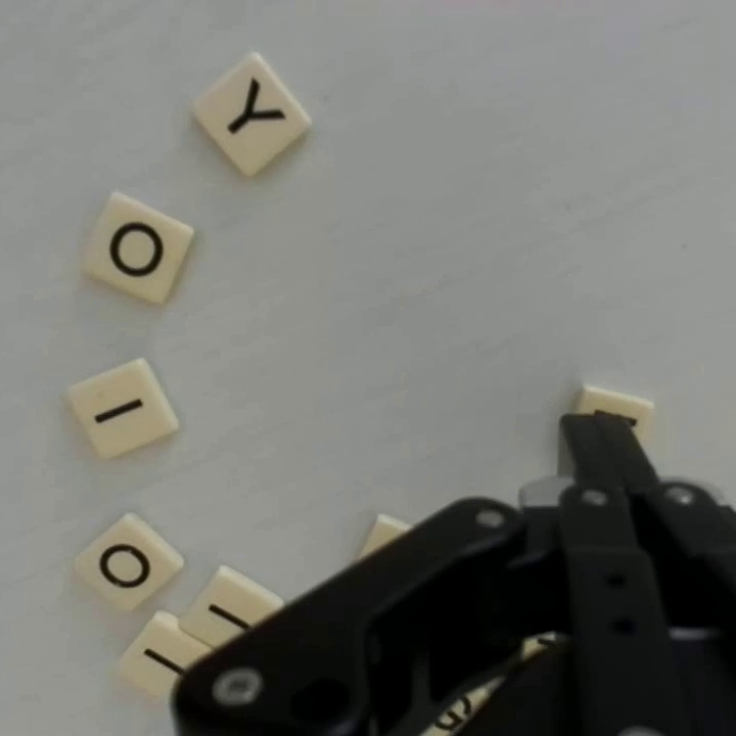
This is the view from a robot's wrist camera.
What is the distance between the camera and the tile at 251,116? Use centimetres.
Close to 15.9 cm.
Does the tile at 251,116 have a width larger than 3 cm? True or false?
false
